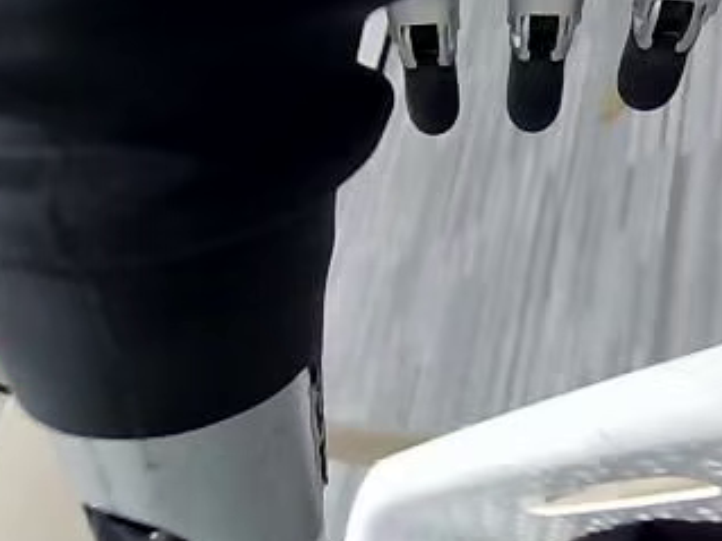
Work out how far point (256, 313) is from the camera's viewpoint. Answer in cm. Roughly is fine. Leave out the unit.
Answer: 6
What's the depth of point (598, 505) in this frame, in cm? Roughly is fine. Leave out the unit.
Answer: 31
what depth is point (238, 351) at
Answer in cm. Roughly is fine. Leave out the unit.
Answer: 6
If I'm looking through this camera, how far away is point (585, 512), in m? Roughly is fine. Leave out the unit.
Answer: 0.32
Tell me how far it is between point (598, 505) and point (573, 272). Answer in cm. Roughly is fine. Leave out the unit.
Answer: 94
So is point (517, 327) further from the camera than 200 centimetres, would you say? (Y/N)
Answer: N.
